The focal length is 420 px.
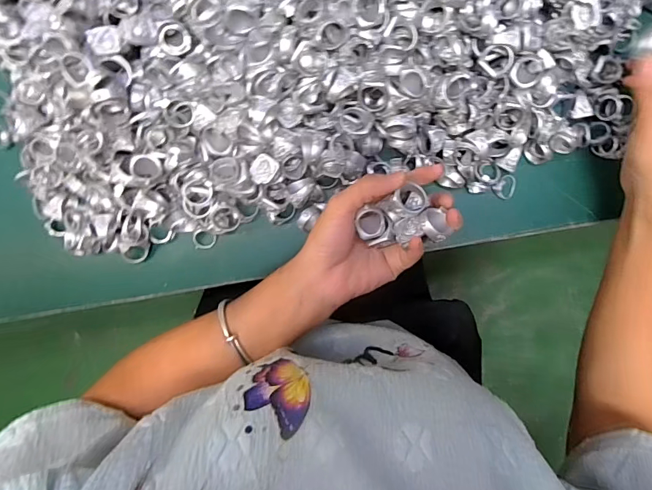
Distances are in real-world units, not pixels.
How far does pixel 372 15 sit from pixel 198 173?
195mm

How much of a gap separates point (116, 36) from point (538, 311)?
1.071 meters

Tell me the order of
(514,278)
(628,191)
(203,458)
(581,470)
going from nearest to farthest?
(203,458) → (581,470) → (628,191) → (514,278)

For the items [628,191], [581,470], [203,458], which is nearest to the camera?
[203,458]

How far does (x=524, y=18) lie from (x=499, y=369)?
100.2 centimetres

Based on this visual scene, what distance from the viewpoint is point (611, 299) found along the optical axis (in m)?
0.344

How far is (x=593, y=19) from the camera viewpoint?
0.309 meters

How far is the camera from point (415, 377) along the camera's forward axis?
0.256 m

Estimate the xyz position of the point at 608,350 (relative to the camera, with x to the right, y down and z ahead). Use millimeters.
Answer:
(249, 93, 347)

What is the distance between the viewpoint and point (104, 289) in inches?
17.16

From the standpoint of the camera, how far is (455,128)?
1.143 feet

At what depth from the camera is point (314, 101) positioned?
332 millimetres

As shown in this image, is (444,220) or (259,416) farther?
(444,220)

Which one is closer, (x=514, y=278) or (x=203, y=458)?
(x=203, y=458)

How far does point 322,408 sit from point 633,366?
27.6cm

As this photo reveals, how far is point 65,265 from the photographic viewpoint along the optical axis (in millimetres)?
441

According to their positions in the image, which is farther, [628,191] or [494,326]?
[494,326]

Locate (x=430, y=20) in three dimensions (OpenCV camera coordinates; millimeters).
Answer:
(85, -182, 323)

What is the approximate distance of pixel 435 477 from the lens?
0.214m

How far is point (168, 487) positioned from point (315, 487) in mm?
67

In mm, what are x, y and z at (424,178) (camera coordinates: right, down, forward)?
(75, -50, 304)

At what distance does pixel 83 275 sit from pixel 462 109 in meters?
0.393

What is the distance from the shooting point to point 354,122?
354 millimetres
